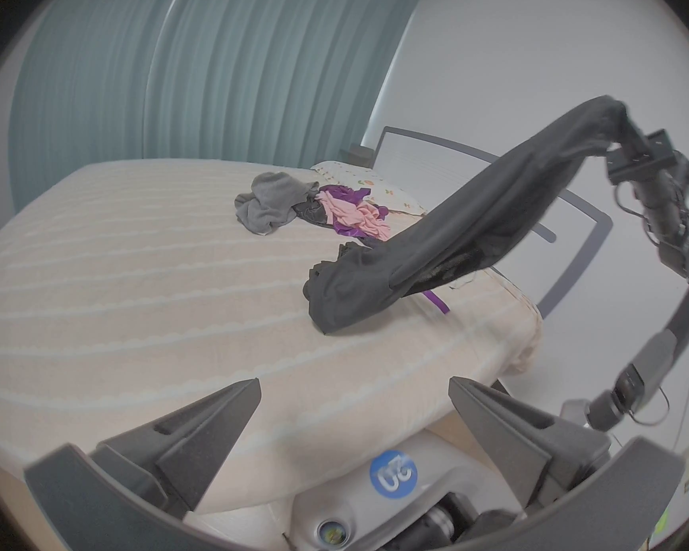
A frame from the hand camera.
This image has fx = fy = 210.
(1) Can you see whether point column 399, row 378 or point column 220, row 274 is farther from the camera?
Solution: Point column 220, row 274.
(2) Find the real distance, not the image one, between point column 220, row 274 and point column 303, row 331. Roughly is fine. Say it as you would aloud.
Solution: One hundred eighty-seven millimetres.
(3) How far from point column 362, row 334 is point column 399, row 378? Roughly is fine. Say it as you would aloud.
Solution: Ninety-one millimetres.
